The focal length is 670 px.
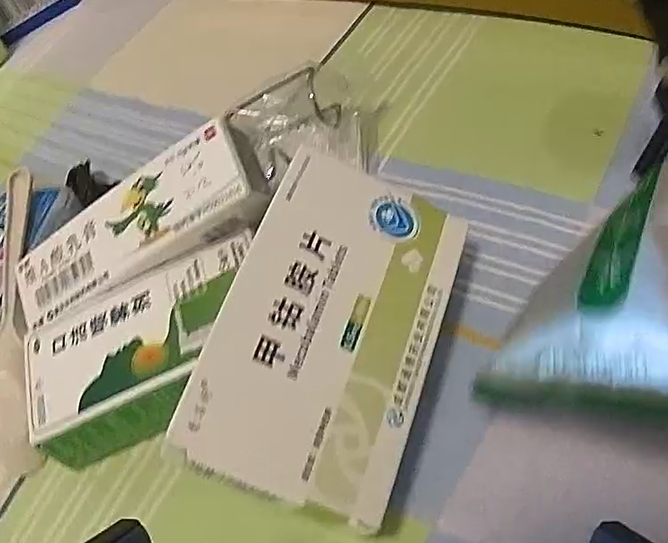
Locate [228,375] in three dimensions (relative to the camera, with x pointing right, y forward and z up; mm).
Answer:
(-32, 201, -31)

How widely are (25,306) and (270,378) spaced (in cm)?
14.4

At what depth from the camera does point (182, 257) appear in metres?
0.269

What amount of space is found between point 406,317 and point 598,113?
150 millimetres

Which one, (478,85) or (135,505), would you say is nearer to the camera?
(135,505)

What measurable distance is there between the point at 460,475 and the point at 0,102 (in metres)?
0.452

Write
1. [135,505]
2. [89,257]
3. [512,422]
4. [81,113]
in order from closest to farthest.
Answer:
[512,422]
[135,505]
[89,257]
[81,113]

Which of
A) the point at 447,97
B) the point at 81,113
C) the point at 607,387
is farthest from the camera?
the point at 81,113

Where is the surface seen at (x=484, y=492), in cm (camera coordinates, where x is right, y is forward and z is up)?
(5.0, 20.9, -7.2)

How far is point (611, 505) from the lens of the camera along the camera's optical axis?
192mm

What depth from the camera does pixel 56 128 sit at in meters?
0.421

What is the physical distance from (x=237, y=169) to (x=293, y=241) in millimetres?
48

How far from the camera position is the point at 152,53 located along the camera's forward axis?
0.438 meters

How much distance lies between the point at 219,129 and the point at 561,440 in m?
0.173

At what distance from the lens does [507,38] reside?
0.344 meters

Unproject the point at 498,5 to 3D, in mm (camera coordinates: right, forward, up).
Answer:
(89, 349, 151)

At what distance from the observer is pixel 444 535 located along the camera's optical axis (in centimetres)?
20.5

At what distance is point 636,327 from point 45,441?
21.7 centimetres

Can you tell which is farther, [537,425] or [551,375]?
[537,425]

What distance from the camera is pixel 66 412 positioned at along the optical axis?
0.243m

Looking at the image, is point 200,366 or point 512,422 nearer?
point 200,366

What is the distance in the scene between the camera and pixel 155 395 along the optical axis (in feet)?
0.794

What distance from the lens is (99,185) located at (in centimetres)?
34.4
